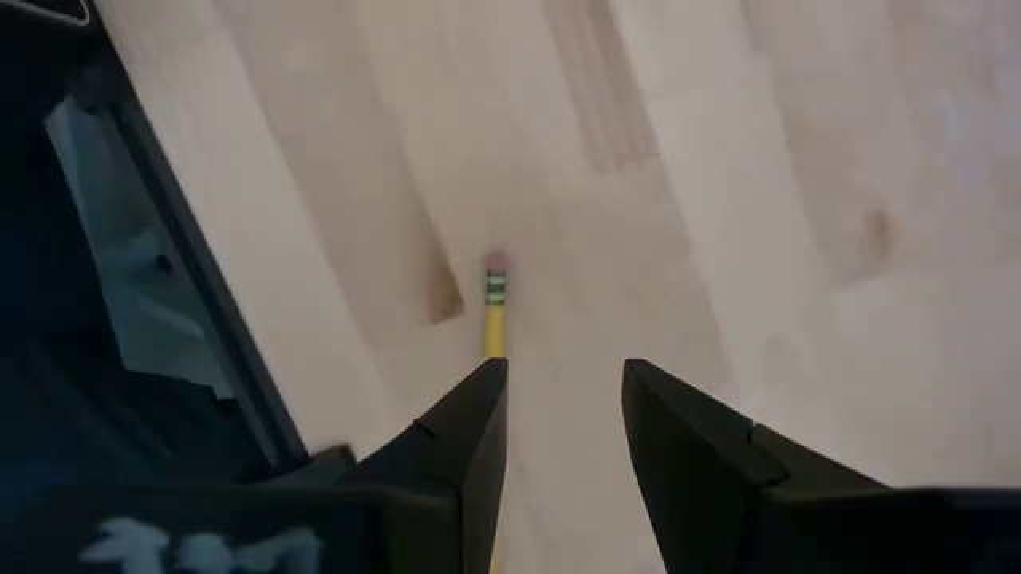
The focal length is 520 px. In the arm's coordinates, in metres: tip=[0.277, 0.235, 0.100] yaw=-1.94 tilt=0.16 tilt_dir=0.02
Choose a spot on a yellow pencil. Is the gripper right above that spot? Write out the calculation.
Yellow pencil: pixel (493, 313)
Spot straight below the gripper: (554, 281)
Gap right in the picture ≈ -0.025 m
Gap up in the picture ≈ -0.013 m
Picture right, in the arm's axes = (cos(yaw), sin(yaw)) = (cos(-1.94), sin(-1.94)) = (-0.361, -0.933)
Picture up, in the arm's axes = (-sin(yaw), cos(yaw)) = (0.933, -0.361)
Move = gap right * picture right + gap up * picture up = -0.025 * (-0.361, -0.933) + (-0.013) * (0.933, -0.361) = (-0.003, 0.028) m
New position = tip + move = (0.277, 0.235) + (-0.003, 0.028) = (0.274, 0.263) m
Distance to move = sqrt((-0.003)^2 + 0.028^2) = 0.028 m
Lined up (within 0.02 m)? 0.028 >= 0.02, so no
